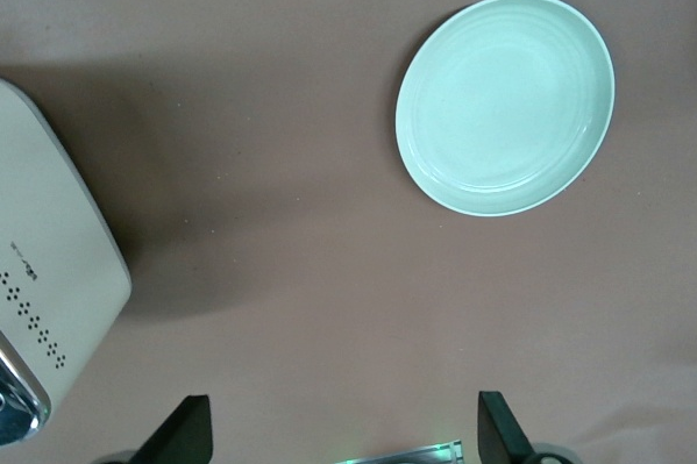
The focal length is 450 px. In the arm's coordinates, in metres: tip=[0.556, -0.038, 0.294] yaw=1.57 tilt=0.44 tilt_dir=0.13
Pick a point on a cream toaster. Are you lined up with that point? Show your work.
Cream toaster: pixel (45, 286)
Where the gripper would land: (343, 140)
Offset right in the image ~ -0.230 m
Offset up in the image ~ -0.062 m
Image right, in the arm's axes = (cos(yaw), sin(yaw)) = (cos(1.57), sin(1.57)) = (0.001, 1.000)
Image up, in the arm's axes = (-sin(yaw), cos(yaw)) = (-1.000, 0.001)
Move = offset right * image right + offset up * image up = -0.230 * (0.001, 1.000) + (-0.062) * (-1.000, 0.001) = (0.062, -0.230) m
New position = tip + move = (0.556, -0.038) + (0.062, -0.230) = (0.618, -0.268) m
Distance to move = sqrt(0.062**2 + (-0.230)**2) = 0.238 m
Lined up (within 0.02 m)? 0.238 >= 0.02, so no
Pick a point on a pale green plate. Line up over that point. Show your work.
Pale green plate: pixel (505, 102)
Where the gripper would land: (343, 140)
Offset right in the image ~ 0.150 m
Offset up in the image ~ 0.031 m
Image right, in the arm's axes = (cos(yaw), sin(yaw)) = (cos(1.57), sin(1.57)) = (0.001, 1.000)
Image up, in the arm's axes = (-sin(yaw), cos(yaw)) = (-1.000, 0.001)
Move = offset right * image right + offset up * image up = 0.150 * (0.001, 1.000) + 0.031 * (-1.000, 0.001) = (-0.031, 0.150) m
New position = tip + move = (0.556, -0.038) + (-0.031, 0.150) = (0.525, 0.112) m
Distance to move = sqrt((-0.031)**2 + 0.150**2) = 0.153 m
Already lined up (within 0.02 m)? 0.153 >= 0.02, so no
